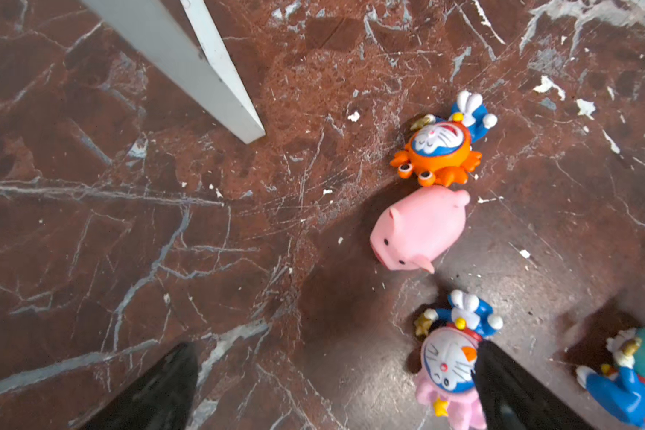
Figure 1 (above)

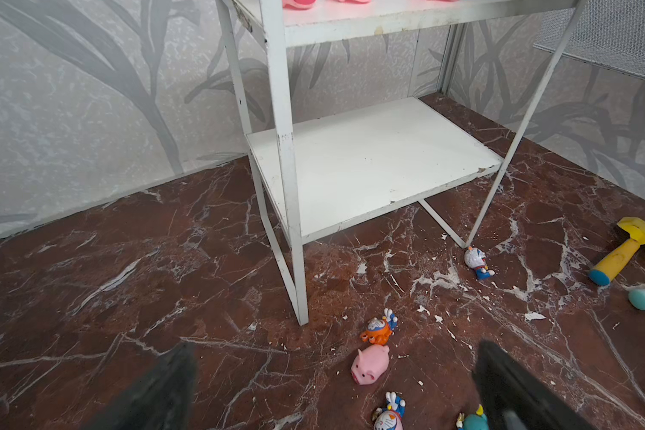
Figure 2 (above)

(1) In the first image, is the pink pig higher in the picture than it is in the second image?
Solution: Yes
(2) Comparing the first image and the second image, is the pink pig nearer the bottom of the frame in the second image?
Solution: Yes
